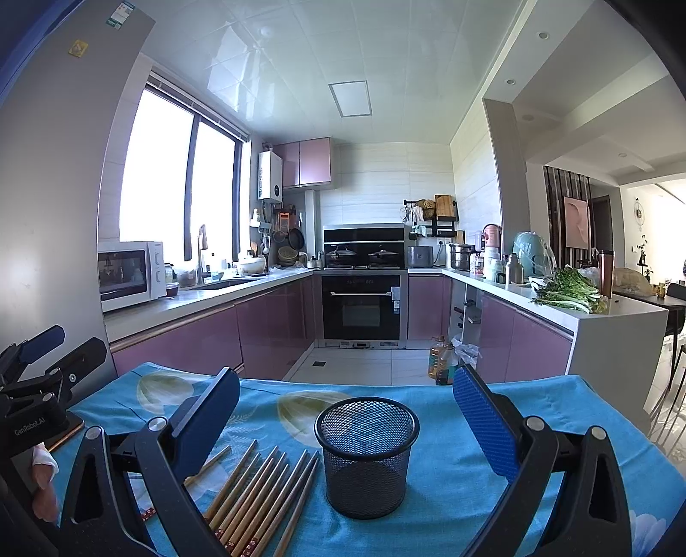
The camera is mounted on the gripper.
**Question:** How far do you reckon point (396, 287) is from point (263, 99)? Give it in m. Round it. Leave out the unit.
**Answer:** 2.1

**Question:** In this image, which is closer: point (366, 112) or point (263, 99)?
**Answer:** point (263, 99)

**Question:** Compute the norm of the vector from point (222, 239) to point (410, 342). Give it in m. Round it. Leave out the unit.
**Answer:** 2.1

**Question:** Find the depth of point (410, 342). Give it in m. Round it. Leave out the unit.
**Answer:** 2.6

